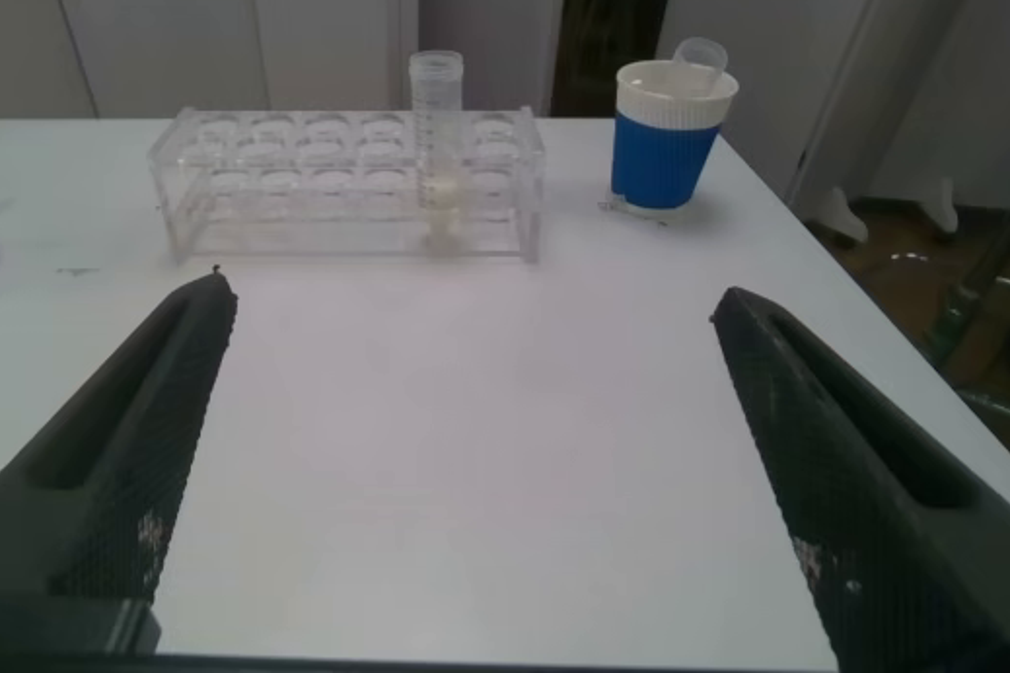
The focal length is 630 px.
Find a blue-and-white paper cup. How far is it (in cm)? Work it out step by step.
Position in the image: (666, 121)
Edges: (669, 210), (678, 63)
Apparent span = sqrt((678 - 669)^2 + (210 - 63)^2) = 147 px
Physical span ≈ 10.1 cm
Distance = focal length * physical span / apparent span = 630 * 10.1 / 147 = 43.3 cm
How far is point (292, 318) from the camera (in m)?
0.368
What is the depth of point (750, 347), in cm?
10.8
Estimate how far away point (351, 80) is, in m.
1.150
